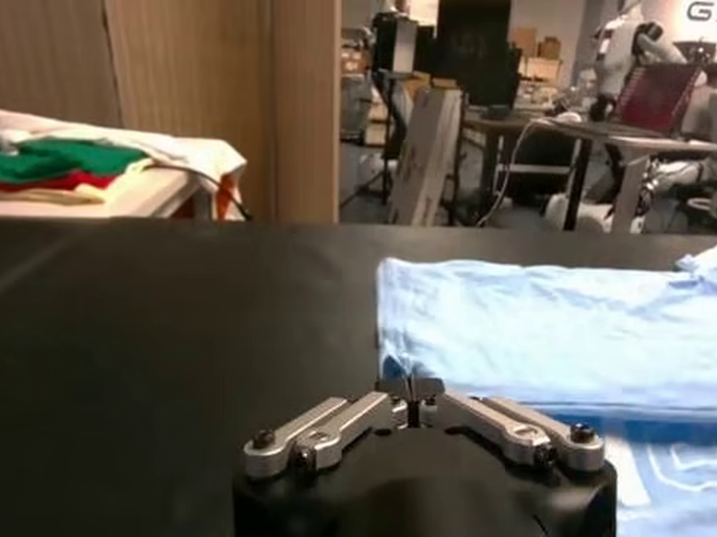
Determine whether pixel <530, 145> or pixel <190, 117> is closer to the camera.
Pixel <190, 117>.
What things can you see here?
There is a metal gripper, light blue fabric on a black table, a pile of colourful cloth on a side table, wooden panels, and a cluttered room with desks and boxes behind.
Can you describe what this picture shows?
A robot gripper with its fingers together is at a dark tabletop with light blue cloth on it, in front of a cluttered workshop-like room.
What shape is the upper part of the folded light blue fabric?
It is roughly a long rectangle, with slightly wrinkled edges.
